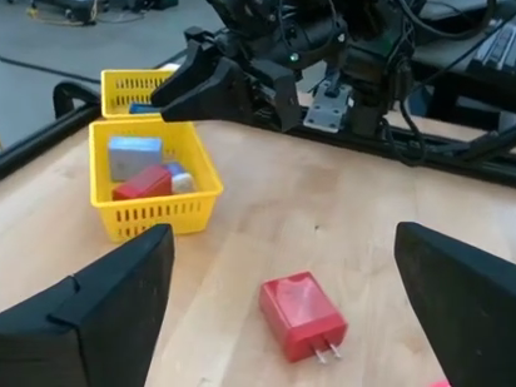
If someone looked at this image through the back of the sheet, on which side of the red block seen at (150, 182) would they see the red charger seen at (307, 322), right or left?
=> left
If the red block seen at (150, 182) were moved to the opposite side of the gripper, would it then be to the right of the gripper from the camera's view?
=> yes
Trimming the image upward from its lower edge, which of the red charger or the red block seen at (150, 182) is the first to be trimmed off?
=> the red charger
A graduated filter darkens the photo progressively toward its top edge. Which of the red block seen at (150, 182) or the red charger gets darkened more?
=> the red block
